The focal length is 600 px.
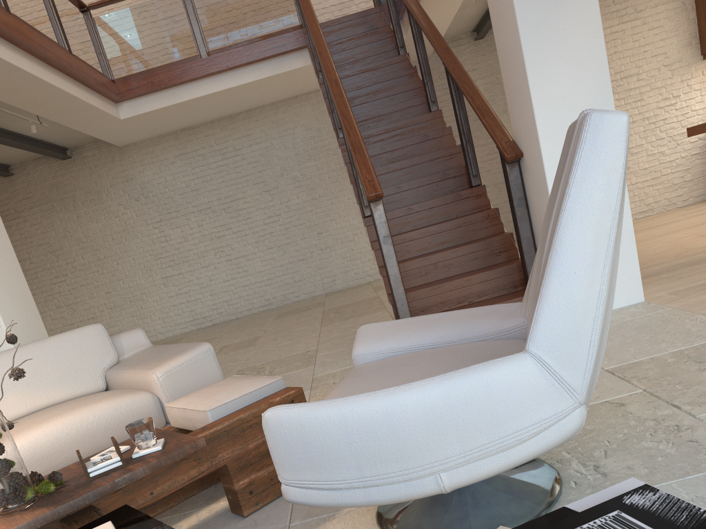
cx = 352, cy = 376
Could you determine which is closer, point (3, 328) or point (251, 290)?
point (3, 328)

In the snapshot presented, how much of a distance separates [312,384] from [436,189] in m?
2.17

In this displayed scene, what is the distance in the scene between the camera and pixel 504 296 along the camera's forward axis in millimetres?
4137

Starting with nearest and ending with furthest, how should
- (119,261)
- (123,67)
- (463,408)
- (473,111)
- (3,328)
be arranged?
(463,408), (3,328), (473,111), (123,67), (119,261)

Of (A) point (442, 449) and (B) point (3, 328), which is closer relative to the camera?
(A) point (442, 449)

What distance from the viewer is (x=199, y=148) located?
8.83 m

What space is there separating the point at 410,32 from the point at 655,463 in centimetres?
534

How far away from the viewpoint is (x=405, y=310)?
401 cm

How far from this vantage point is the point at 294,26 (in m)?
7.16

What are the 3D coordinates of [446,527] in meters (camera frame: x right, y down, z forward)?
(0.26, 0.42, 1.68)

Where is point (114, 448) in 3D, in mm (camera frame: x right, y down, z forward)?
(-811, 243, 2040)

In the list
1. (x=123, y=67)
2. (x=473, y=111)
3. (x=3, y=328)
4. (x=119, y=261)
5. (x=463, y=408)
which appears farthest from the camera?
(x=119, y=261)

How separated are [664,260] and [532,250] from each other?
1.43 meters

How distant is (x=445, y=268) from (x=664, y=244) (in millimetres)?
2368

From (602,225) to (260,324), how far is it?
6.75 meters

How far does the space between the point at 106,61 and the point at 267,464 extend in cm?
698

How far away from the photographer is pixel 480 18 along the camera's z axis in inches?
317

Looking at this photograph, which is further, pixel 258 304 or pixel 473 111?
pixel 258 304

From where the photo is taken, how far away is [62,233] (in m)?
9.06

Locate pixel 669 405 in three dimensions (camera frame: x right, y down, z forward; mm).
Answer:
(1121, 102, 2127)

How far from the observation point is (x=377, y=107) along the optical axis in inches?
235

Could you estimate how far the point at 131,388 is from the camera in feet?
10.4

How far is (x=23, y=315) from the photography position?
380cm
